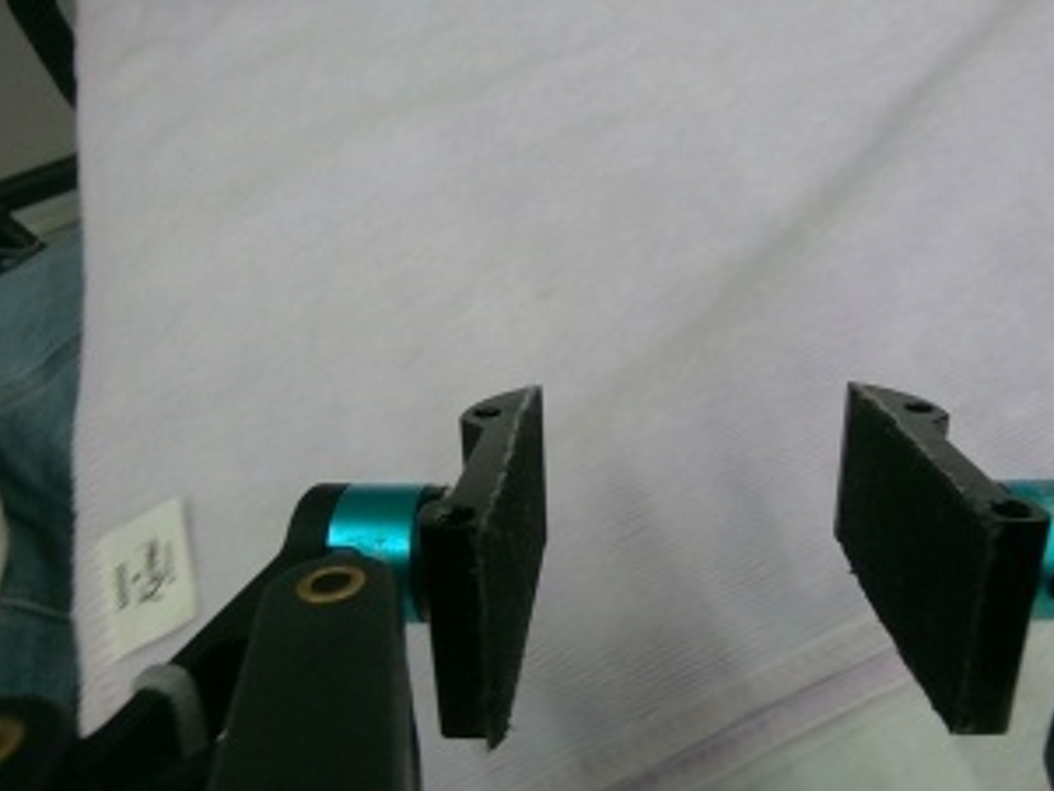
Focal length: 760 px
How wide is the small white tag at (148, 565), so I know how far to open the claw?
1.8 cm
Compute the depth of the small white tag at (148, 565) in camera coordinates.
15.6 cm
